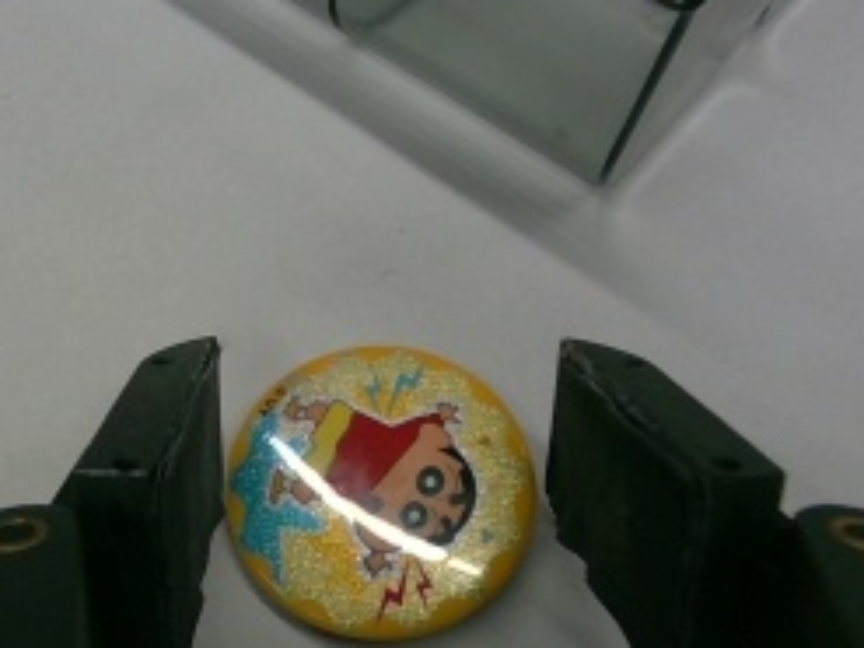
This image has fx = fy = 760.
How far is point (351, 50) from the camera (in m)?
0.158
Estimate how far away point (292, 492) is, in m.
0.091
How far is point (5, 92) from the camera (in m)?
0.151
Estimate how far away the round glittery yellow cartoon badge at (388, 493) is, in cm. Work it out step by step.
Actual size ≈ 3.8 cm
Edges: (225, 493), (533, 493)
Size in the image = 533 - 225 = 308 px
Distance = focal length * actual size / size in the image = 760 * 3.8 / 308 = 9.4 cm
